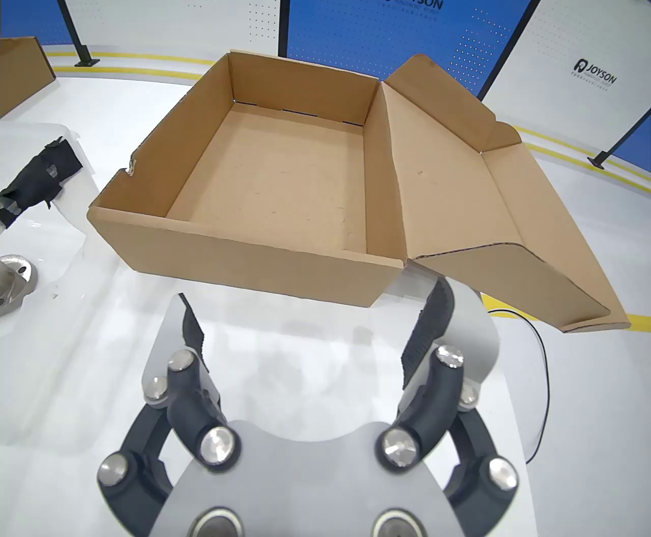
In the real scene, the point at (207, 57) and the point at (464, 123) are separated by 192.3 cm, point to point.
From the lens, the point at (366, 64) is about 155.8 cm away.
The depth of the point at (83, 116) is 31.6 cm.
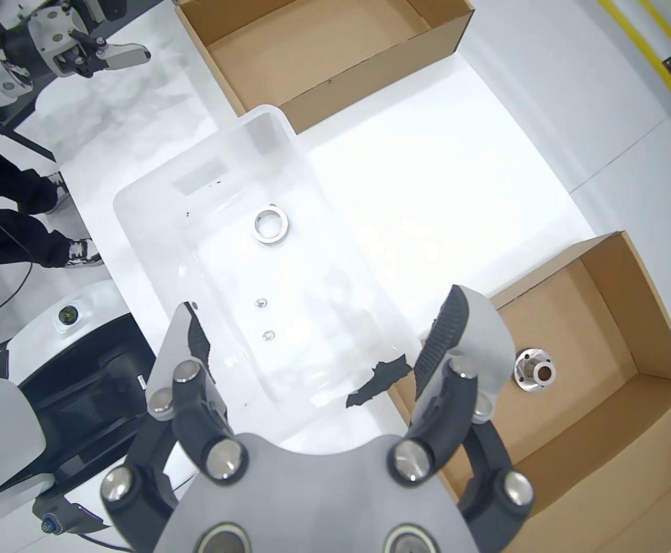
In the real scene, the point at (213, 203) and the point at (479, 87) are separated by 42.9 cm, point to point.
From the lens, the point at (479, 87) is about 35.2 cm away.
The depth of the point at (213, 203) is 34.9 cm.
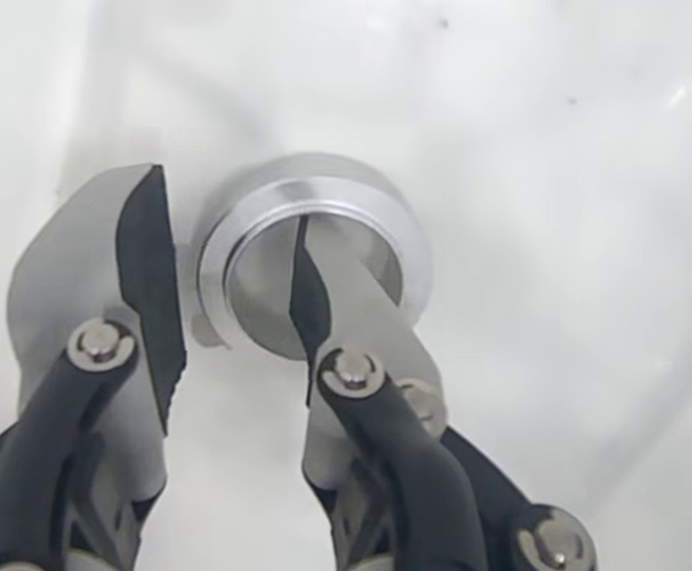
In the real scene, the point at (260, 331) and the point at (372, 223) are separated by 3.5 cm, point to point.
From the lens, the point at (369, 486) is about 8.0 cm away.
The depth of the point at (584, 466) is 18.4 cm.
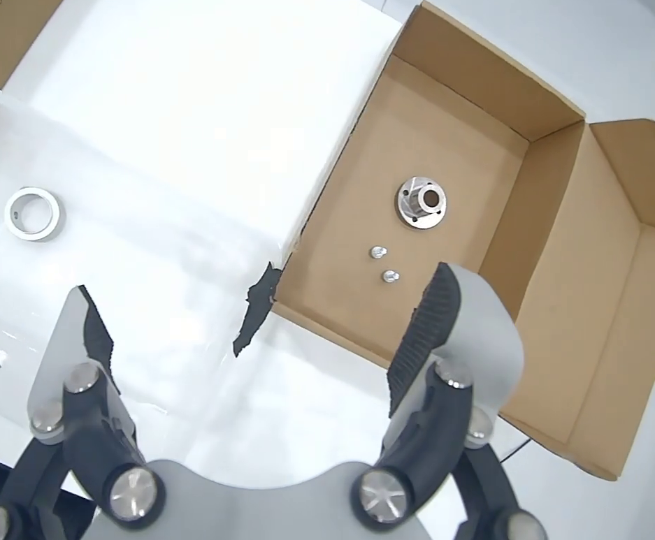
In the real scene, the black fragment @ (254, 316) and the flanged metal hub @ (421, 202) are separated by 22.0 cm, point to point.
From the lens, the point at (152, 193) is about 30.9 cm away.
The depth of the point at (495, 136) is 42.0 cm.
